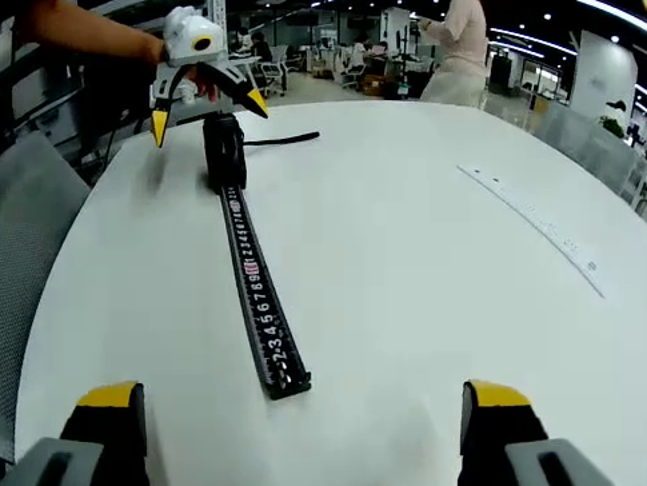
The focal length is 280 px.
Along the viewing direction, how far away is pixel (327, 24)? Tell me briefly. Looks like 4793 millimetres.
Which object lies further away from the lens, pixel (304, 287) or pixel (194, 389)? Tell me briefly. Pixel (304, 287) is further away.
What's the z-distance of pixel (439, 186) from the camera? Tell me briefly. Estimated at 353 millimetres.
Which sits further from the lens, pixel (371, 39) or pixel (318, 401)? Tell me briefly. It's pixel (371, 39).
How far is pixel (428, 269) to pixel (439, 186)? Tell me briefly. Just about 167 millimetres.
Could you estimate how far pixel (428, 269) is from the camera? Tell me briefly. About 235 millimetres.
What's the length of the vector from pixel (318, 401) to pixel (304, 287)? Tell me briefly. Around 90 millimetres.
